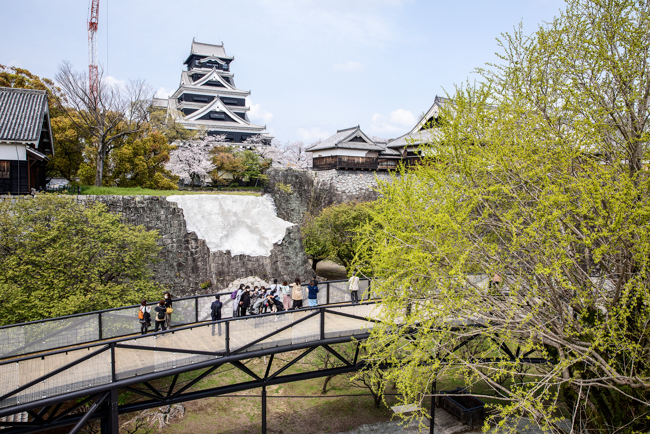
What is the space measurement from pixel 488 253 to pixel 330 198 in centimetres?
2487

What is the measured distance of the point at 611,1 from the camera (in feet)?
26.6

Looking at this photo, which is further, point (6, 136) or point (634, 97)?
point (6, 136)

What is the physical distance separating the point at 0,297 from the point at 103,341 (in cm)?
520

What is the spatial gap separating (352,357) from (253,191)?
17.1m

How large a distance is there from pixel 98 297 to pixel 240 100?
38444mm

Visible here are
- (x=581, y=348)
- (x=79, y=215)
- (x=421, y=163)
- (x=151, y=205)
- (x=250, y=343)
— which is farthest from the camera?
(x=421, y=163)

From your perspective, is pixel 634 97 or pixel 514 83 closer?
pixel 634 97

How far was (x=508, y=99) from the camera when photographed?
1012 cm

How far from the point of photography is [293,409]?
14406mm

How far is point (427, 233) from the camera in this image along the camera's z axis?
9219 millimetres

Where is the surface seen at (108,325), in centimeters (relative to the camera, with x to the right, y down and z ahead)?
(-591, 294, 1061)

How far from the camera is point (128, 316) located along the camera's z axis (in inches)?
435

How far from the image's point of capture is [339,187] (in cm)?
3356

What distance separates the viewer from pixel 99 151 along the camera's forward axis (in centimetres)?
2275

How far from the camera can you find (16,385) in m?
7.66

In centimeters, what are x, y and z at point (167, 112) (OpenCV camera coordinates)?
(-1654, -1091, 4081)

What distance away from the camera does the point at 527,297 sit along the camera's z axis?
7680 millimetres

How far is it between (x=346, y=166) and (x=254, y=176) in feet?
27.2

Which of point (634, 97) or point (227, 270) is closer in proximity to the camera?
point (634, 97)

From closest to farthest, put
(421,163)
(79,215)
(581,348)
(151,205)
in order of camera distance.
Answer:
1. (581,348)
2. (79,215)
3. (151,205)
4. (421,163)

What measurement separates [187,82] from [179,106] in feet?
27.6

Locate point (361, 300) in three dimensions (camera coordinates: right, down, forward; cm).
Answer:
(108, 249, 1159)
